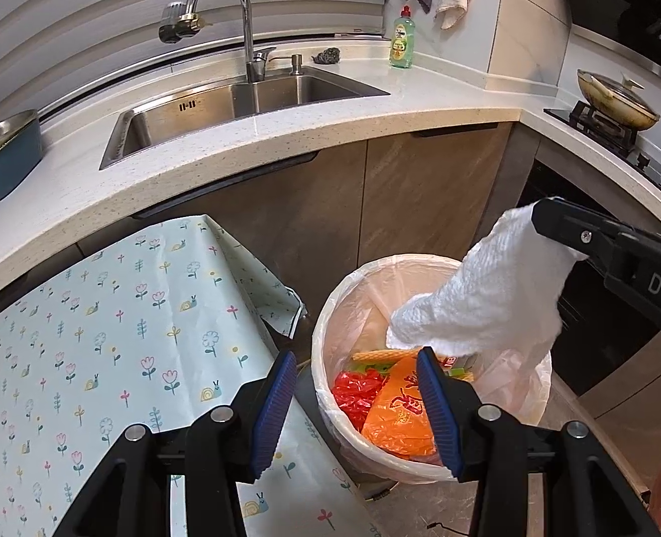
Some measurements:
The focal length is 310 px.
Which one is deeper in the image, the flowered table @ [103, 329] or the point at [245, 90]?
The point at [245, 90]
The lined bin @ [326, 329] or the white paper towel @ [494, 294], which one's closer?
The white paper towel
Guess how far the point at [435, 417] is from the lens. In centimeters, please. Write numbers in words.
Nine centimetres
Quick one: depth of the worktop @ [263, 138]? In centimeters, please. Write numbers in words.
Forty centimetres
Depth estimate for the point at [129, 94], please. In centimeters, please. Write numbers in words.
Sixty-three centimetres
Is it more than 26 centimetres from the camera to the point at [374, 534]? Yes or no?
No
